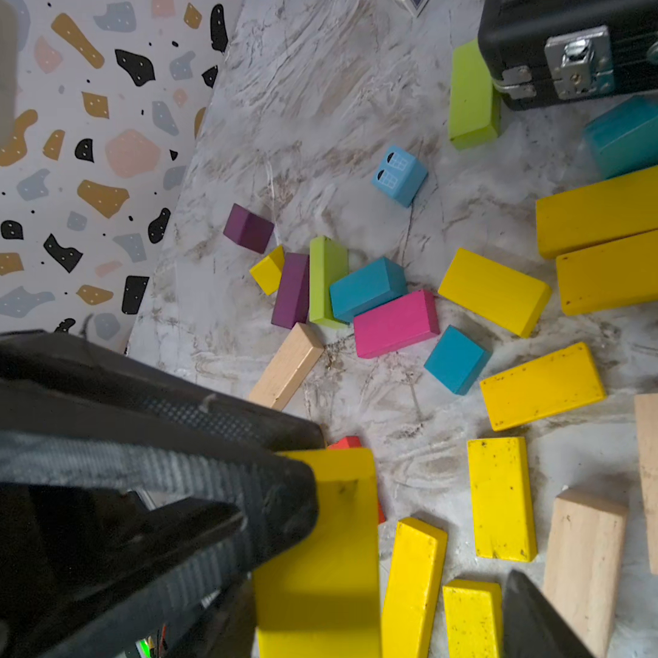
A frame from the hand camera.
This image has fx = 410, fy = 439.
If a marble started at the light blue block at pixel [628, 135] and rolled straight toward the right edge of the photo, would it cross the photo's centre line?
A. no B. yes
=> A
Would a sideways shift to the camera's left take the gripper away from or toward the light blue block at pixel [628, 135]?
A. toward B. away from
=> B
